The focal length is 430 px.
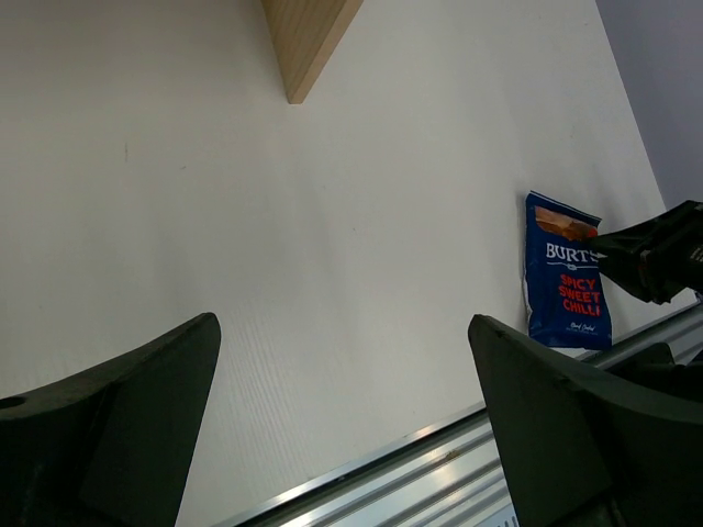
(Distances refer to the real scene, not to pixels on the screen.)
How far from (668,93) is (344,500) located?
81.7cm

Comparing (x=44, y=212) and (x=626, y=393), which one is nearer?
(x=626, y=393)

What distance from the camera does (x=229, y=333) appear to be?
0.369 meters

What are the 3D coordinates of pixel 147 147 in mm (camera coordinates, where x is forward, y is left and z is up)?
(369, 178, 104)

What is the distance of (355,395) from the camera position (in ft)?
1.337

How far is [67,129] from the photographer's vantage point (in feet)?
1.132

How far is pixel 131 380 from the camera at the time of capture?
87mm

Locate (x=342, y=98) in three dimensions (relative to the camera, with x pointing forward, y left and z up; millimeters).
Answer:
(464, 12, 184)

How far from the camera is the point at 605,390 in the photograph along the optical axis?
0.268 ft

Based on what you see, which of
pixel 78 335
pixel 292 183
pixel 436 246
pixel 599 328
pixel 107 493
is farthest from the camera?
pixel 599 328

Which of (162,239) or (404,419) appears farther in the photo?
(404,419)

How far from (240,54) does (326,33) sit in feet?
0.402

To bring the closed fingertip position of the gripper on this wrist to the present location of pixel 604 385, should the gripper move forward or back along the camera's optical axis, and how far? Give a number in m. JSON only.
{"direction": "back", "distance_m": 0.064}

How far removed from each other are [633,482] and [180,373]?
100 mm

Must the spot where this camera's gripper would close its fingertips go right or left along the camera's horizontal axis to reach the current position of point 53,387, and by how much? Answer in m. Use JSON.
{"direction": "left", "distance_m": 0.055}

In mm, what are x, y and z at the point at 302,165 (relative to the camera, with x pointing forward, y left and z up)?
(429, 51, 103)

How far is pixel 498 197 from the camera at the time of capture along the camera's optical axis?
0.535m

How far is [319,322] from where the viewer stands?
0.406m

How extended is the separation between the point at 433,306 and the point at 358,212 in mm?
130

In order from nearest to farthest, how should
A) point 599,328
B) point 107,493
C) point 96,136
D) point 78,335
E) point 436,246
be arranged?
point 107,493
point 78,335
point 96,136
point 436,246
point 599,328

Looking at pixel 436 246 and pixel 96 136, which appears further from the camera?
pixel 436 246

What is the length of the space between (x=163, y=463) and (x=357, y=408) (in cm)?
32.0

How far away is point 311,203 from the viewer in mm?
425

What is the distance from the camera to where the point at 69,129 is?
34.6cm

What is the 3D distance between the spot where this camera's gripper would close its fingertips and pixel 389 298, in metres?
0.297

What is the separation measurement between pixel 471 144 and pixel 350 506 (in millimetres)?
426

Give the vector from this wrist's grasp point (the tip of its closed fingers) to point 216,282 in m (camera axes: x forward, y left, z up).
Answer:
(0.223, 0.117, 0.006)
